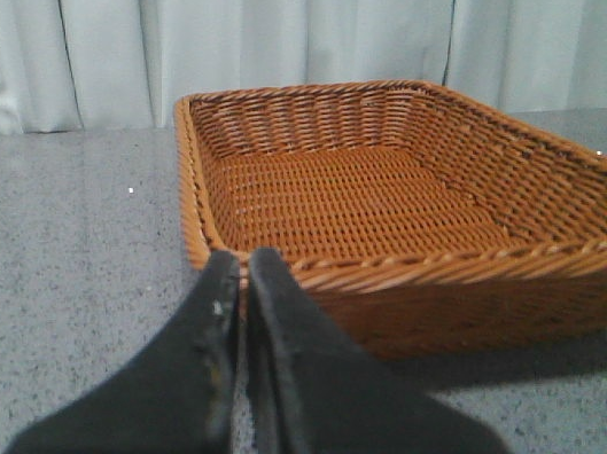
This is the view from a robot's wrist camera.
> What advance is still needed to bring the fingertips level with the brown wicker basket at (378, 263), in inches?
3.5 inches
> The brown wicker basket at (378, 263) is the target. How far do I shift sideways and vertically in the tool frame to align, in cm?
right 5.4 centimeters / down 4.1 centimeters
